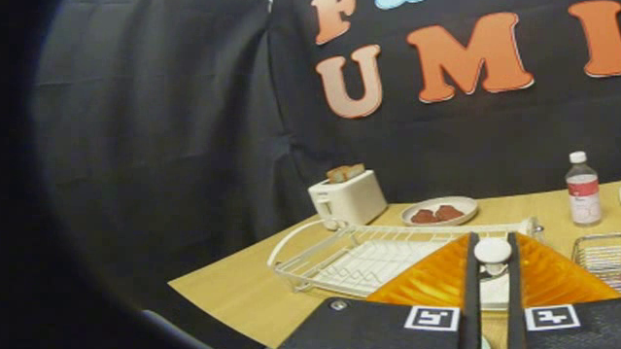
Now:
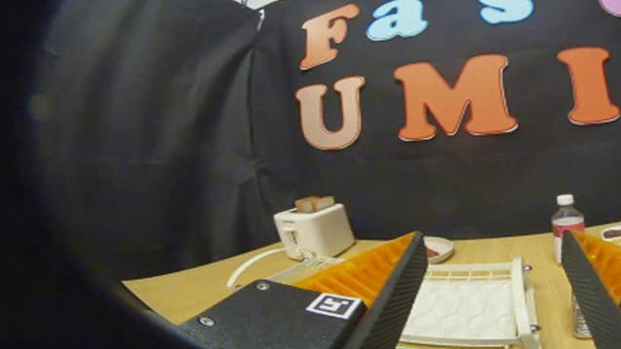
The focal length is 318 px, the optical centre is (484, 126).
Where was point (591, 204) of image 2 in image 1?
[612, 157]
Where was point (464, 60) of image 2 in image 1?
[474, 20]
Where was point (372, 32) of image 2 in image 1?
[380, 1]
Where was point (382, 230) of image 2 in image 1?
[411, 191]
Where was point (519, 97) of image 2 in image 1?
[533, 53]
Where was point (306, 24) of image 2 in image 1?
[315, 1]
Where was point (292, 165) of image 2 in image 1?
[322, 136]
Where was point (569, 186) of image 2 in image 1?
[590, 139]
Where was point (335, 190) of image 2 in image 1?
[365, 156]
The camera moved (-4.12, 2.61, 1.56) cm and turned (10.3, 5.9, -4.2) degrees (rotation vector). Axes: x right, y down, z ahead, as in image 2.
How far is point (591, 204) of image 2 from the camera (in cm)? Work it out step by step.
In image 1: (612, 157)
Lens distortion: too large to triangulate
Depth by eye ≈ 83.6 cm
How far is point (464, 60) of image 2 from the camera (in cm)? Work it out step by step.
In image 1: (474, 20)
Lens distortion: too large to triangulate
Depth by eye ≈ 90.3 cm
